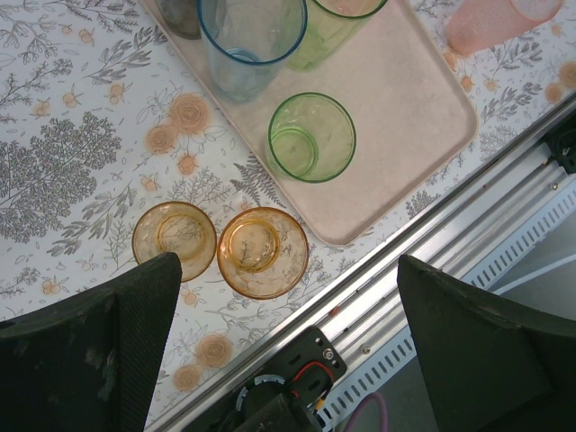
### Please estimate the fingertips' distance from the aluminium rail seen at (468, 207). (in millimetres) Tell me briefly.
400 millimetres in a straight line.

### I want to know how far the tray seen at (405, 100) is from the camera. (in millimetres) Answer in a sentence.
The tray seen at (405, 100) sits about 441 millimetres away.

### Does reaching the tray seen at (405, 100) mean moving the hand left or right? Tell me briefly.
The tray seen at (405, 100)? right.

